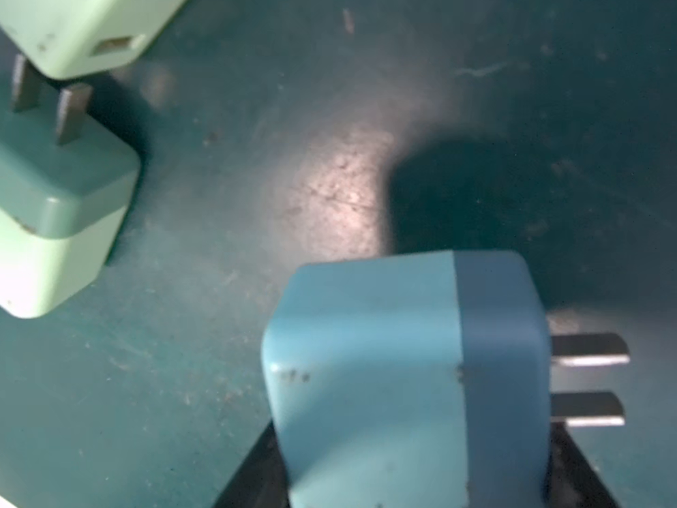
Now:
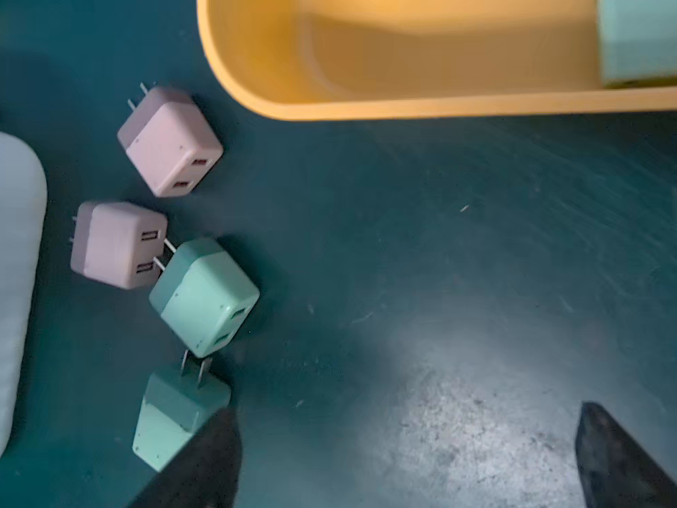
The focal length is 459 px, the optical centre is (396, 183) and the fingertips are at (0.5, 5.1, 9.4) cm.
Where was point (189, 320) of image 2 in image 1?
out of view
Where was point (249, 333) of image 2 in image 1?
[187, 48]
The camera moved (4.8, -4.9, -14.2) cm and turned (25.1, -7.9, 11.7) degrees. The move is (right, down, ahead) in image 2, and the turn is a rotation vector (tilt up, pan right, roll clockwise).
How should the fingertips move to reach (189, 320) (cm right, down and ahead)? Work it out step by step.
Same point in image 1: out of view, so can't triangulate
Estimated depth ≈ 24.3 cm
Right of the camera ≈ -11.0 cm
Down from the camera ≈ 6.8 cm
From the fingertips = (right, down, depth) − fingertips = (-11.0, 6.8, 24.3) − (0.5, 5.1, 9.4) = (-11.5, 1.7, 14.9) cm
Between the fingers? no
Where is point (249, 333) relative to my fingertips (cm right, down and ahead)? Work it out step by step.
Same point in image 1: (187, 48)
Lens distortion: small, but non-square pixels can throw off triangulation
Estimated depth ≈ 26.0 cm
Right of the camera ≈ -8.3 cm
Down from the camera ≈ 7.9 cm
From the fingertips = (right, down, depth) − fingertips = (-8.3, 7.9, 26.0) − (0.5, 5.1, 9.4) = (-8.8, 2.8, 16.6) cm
Between the fingers? no
